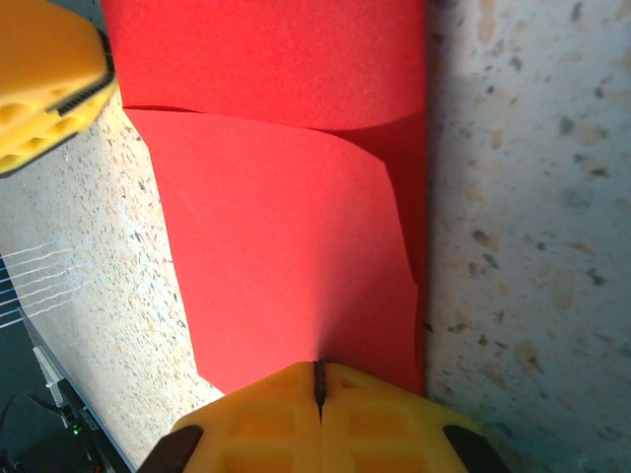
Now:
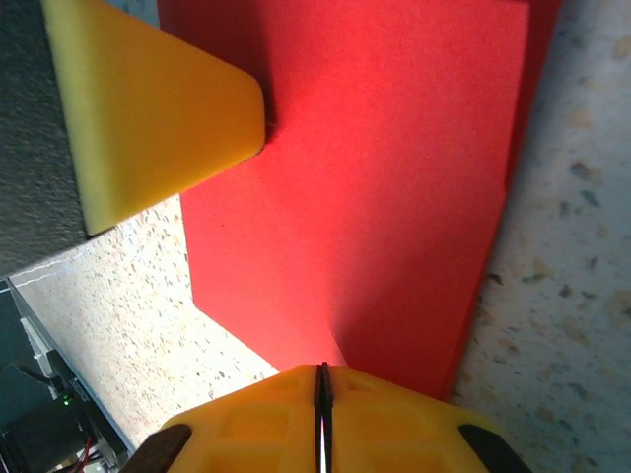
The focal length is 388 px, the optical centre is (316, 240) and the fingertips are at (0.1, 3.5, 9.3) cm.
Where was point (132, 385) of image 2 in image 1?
[136, 415]
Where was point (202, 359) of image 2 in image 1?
[195, 391]
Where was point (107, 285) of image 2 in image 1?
[109, 319]
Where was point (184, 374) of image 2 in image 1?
[181, 406]
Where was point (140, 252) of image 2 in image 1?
[136, 290]
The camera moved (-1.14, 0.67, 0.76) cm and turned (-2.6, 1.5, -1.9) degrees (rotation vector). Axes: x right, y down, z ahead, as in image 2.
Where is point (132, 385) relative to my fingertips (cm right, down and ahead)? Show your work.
In image 1: (136, 415)
Lens distortion: small, but the point shifts too little to triangulate reliably
Depth by eye ≈ 25.8 cm
Right of the camera ≈ -12.4 cm
Down from the camera ≈ 9.8 cm
From the fingertips = (right, down, depth) - fingertips = (-12.4, 9.8, 25.8) - (0.1, 3.5, 9.3) = (-12.5, 6.3, 16.5) cm
Between the fingers? no
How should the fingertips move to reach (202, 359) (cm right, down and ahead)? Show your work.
In image 1: (195, 391)
Lens distortion: small
Without the rotation = (195, 391) rotated by (2.6, -1.5, 1.9) degrees = (181, 368)
Disparity in x = 181 - 202 = -21 px
Pixels from centre = 181 - 316 = -135 px
Depth = (focal length * move right - pixels from centre * move ahead) / disparity = (388 * (-1.14) - (-135) * 0.76) / (-21) = (-442.32 - (-102.6)) / (-21) = -339.72 / (-21) = 16.2 cm
Right of the camera = (x - centre x) * depth / focal length = (202 - 316) * 16.2 / 388 = -4.8 cm
Down from the camera = (y - centre y) * depth / focal length = (359 - 240) * 16.2 / 388 = 5.0 cm
From the fingertips = (right, down, depth) - fingertips = (-4.8, 5.0, 16.2) - (0.1, 3.5, 9.3) = (-4.9, 1.5, 6.9) cm
Between the fingers? no
